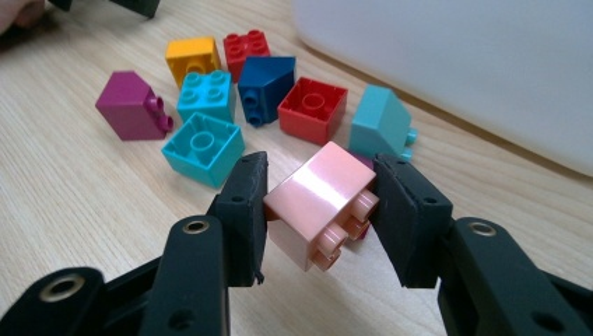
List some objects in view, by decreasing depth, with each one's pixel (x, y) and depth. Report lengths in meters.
red toy block: [238, 48], 0.213 m
yellow toy block: [200, 55], 0.198 m
teal toy block: [213, 94], 0.190 m
dark blue toy block: [263, 83], 0.175 m
red toy block: [312, 111], 0.175 m
teal toy block: [204, 150], 0.162 m
teal toy block: [381, 122], 0.154 m
white plastic container: [520, 72], 0.140 m

